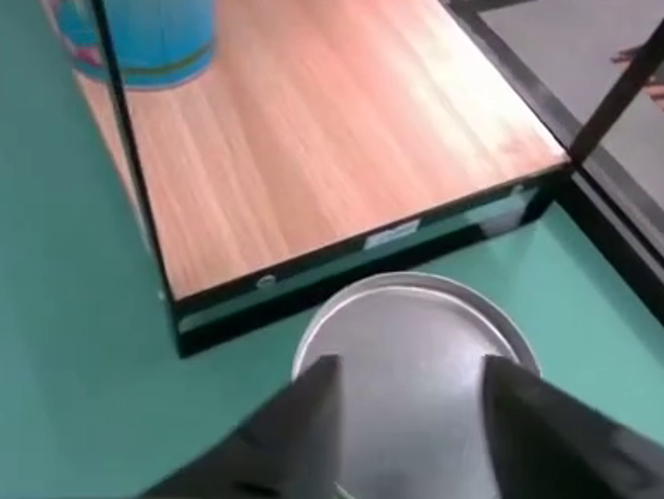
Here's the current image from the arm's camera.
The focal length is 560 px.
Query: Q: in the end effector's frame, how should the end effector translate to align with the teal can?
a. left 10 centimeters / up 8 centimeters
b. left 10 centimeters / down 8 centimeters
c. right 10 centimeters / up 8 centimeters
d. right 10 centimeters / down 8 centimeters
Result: a.
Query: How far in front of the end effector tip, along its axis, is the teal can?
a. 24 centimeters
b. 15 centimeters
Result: b.
